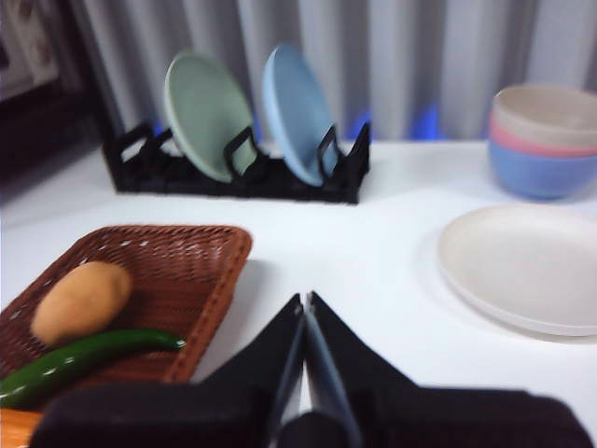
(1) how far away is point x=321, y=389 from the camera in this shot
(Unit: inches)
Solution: 3.9 in.
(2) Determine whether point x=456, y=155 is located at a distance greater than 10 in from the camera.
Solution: Yes.
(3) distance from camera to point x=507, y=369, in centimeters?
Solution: I'd estimate 34.5 cm.
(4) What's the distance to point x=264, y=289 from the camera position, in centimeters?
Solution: Roughly 46.3 cm from the viewpoint.
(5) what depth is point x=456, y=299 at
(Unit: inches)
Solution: The camera is 16.5 in from point x=456, y=299.
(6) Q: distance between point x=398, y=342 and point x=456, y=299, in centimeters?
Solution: They're about 8.3 cm apart.
